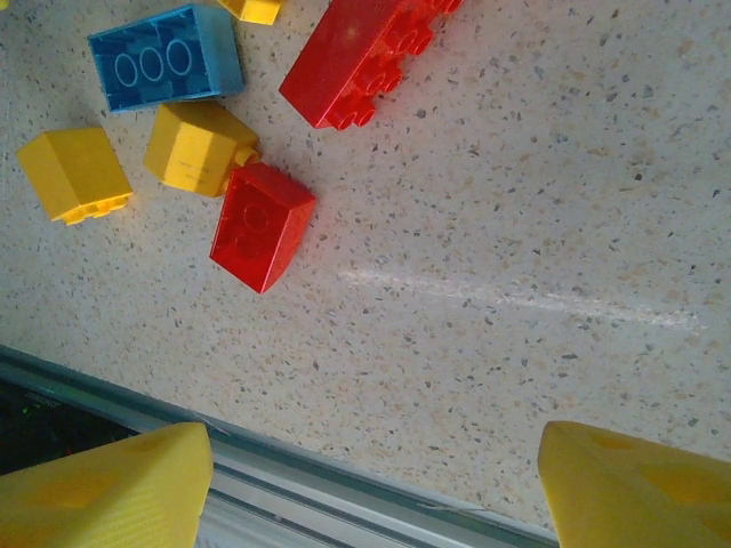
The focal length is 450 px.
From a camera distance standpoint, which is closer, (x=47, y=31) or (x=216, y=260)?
(x=216, y=260)

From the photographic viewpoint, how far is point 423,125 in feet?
0.549

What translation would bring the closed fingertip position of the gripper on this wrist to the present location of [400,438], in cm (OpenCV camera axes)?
(1.6, 4.9, 13.8)

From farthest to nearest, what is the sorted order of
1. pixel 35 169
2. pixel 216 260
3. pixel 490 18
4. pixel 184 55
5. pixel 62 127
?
pixel 62 127, pixel 35 169, pixel 216 260, pixel 184 55, pixel 490 18

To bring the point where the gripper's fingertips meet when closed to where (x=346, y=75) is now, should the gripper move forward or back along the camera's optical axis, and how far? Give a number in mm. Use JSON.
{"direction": "forward", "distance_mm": 48}

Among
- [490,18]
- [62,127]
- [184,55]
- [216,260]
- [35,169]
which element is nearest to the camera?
[490,18]

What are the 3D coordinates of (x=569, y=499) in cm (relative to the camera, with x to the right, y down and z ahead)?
(3.7, 4.0, 8.1)

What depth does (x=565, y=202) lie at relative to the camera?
0.156m

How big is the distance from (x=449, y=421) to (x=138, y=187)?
0.206 m

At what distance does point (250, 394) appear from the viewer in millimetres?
271

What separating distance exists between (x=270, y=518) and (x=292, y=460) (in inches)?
2.33

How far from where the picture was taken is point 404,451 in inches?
9.20

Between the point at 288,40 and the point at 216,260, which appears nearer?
the point at 288,40

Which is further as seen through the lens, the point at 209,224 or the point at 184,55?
the point at 209,224

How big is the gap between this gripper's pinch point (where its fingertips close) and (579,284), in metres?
0.110

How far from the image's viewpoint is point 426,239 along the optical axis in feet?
0.604

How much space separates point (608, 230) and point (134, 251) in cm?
25.2

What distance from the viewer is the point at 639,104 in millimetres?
137

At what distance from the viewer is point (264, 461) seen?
0.300 metres

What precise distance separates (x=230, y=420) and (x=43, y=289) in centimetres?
17.9

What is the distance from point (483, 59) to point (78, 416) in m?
0.412

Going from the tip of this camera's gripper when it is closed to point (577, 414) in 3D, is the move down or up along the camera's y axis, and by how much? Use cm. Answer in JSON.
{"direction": "down", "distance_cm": 2.2}

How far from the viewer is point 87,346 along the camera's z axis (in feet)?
1.094

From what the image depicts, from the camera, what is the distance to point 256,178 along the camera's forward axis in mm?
183

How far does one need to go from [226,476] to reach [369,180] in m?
0.247

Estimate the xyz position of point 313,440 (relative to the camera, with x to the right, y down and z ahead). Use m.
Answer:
(-0.031, 0.095, 0.262)

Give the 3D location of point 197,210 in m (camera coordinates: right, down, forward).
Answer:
(-0.089, -0.036, 0.233)
